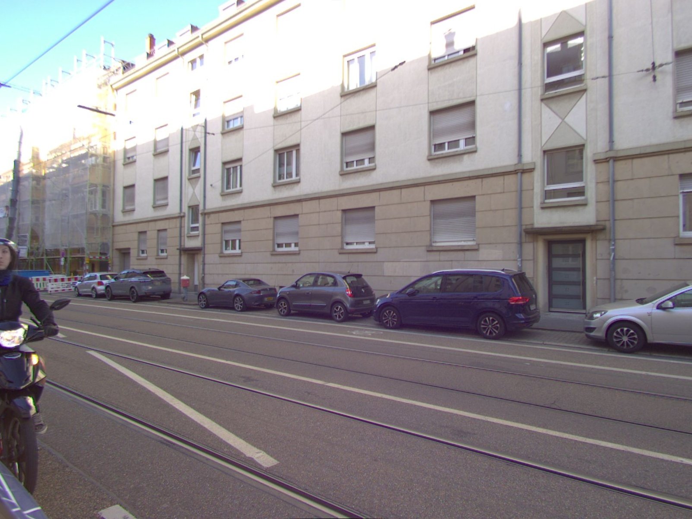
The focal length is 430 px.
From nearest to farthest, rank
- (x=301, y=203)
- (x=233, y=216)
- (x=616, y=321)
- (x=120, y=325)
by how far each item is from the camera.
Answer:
(x=616, y=321), (x=120, y=325), (x=301, y=203), (x=233, y=216)

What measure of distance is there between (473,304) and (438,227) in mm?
5604

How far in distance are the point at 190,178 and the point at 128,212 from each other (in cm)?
745

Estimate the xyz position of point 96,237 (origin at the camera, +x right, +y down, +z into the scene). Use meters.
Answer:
(-17.51, -1.48, 30.02)

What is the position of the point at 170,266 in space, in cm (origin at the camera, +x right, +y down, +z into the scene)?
(-1071, 40, 2619)

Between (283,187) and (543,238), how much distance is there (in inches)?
462

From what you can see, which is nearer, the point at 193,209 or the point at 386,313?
the point at 386,313

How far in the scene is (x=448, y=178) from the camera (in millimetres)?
15205

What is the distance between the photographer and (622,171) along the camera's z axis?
479 inches

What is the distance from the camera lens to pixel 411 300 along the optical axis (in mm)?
11477

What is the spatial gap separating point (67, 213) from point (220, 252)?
1634 centimetres

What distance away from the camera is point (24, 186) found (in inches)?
1475

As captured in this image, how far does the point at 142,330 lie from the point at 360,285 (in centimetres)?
643

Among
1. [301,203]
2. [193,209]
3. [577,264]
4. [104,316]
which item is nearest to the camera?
[577,264]

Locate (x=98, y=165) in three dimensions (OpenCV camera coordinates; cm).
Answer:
(-1787, -656, 3082)

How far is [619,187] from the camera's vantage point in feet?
40.1

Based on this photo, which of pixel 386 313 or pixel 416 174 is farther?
pixel 416 174

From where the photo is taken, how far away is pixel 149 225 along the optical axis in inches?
1095

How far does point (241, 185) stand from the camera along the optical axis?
22.2 metres

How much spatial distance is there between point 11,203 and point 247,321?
3686 cm

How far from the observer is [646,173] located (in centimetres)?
1181

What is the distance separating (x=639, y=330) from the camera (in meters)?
8.69

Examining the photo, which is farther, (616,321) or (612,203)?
(612,203)
